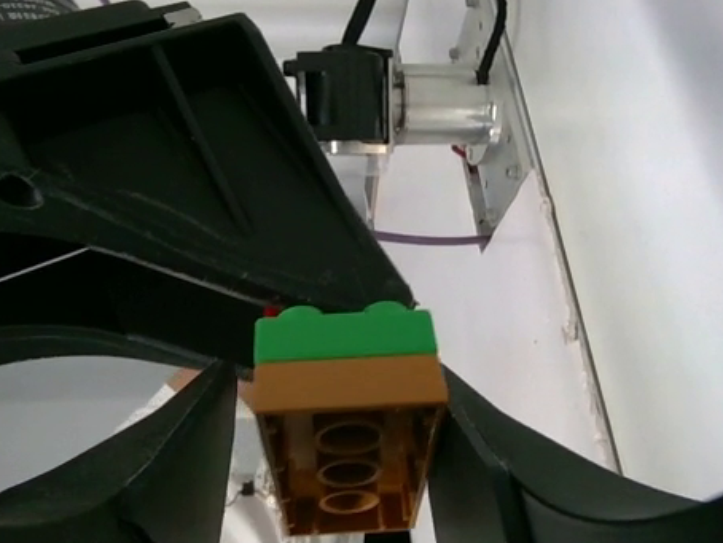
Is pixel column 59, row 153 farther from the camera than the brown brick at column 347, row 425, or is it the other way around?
pixel column 59, row 153
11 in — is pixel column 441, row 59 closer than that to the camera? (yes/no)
no
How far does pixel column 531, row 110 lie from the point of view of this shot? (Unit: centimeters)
46.3 cm
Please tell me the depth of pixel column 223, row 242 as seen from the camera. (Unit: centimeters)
12.9 cm
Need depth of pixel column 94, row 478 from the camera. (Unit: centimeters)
7.7 cm
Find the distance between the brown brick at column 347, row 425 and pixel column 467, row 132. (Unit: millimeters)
429 mm
